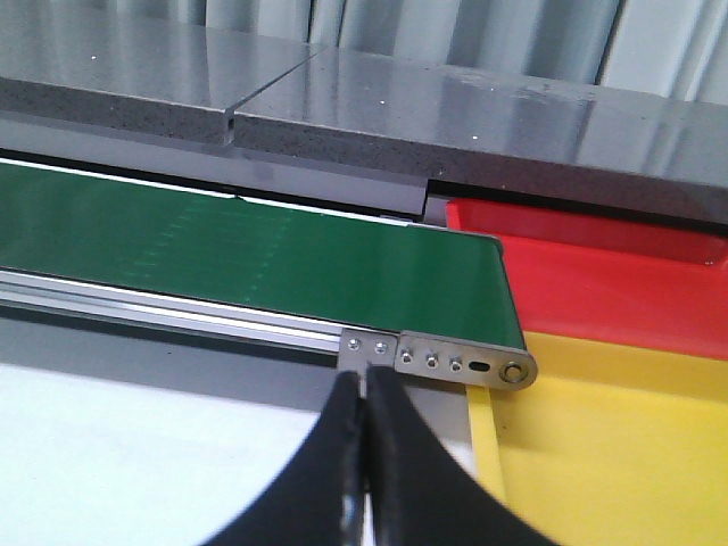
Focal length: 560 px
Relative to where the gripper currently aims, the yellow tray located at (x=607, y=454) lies 14.9 cm to the right and 16.4 cm down.
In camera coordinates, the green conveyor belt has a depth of 38.8 cm.
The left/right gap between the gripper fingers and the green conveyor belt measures 20.3 cm to the left.
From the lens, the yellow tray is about 34.9 cm away.
